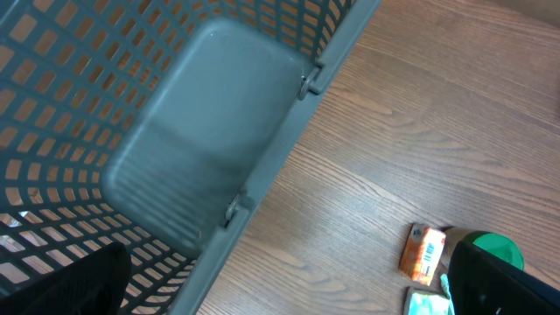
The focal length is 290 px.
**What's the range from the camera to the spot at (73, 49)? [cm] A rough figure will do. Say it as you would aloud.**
thirty-two centimetres

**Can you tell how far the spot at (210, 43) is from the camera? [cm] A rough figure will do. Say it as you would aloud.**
forty-eight centimetres

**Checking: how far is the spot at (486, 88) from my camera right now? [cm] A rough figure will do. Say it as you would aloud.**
forty-six centimetres

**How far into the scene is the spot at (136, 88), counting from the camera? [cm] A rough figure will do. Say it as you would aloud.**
forty-two centimetres

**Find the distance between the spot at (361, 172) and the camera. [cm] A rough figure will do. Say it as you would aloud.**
forty-five centimetres

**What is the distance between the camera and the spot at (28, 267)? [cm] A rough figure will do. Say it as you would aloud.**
twenty-five centimetres

